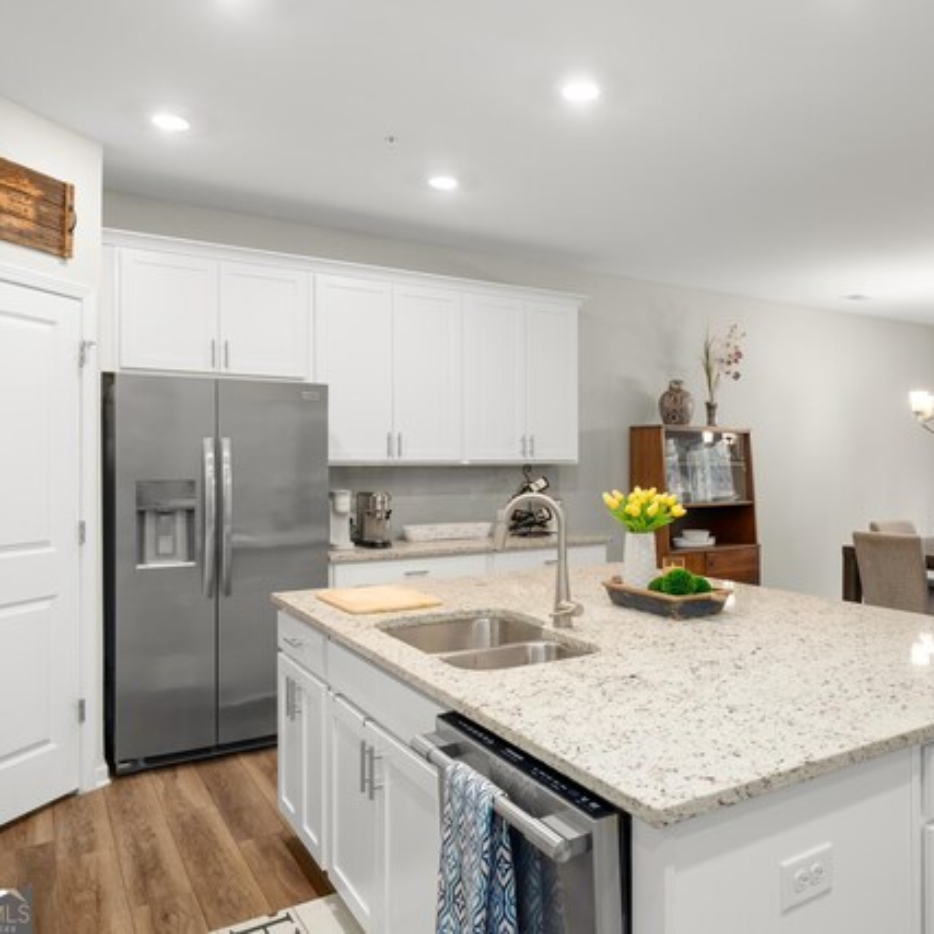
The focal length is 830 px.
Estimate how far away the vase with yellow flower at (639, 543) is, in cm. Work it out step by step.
Endpoints: (643, 487), (643, 588)
Real span ~ 30.5 cm
Span in pixels = 588 - 487 = 101 px
Distance = focal length * real span / span in pixels = 830 * 30.5 / 101 = 250.6 cm
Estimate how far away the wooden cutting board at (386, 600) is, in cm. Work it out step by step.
Endpoints: (318, 599), (440, 600)
Real span ~ 37.4 cm
Span in pixels = sqrt((440 - 318)**2 + (600 - 599)**2) = 122 px
Distance = focal length * real span / span in pixels = 830 * 37.4 / 122 = 254.4 cm
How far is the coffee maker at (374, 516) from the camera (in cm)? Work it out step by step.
Endpoints: (371, 491), (371, 548)
Real span ~ 30.6 cm
Span in pixels = 548 - 491 = 57 px
Distance = focal length * real span / span in pixels = 830 * 30.6 / 57 = 445.6 cm
